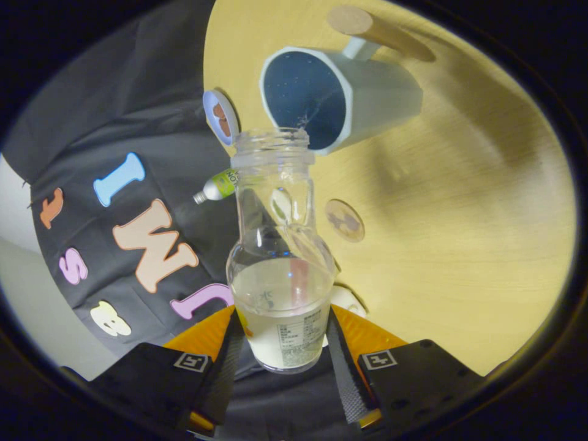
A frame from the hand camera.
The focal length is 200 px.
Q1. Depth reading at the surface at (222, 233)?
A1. 77.0 cm

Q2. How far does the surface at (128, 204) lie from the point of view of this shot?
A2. 64.7 cm

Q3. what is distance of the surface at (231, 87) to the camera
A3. 33.6 cm

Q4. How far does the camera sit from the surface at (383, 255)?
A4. 30.1 cm

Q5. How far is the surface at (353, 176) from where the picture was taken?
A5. 26.6 cm

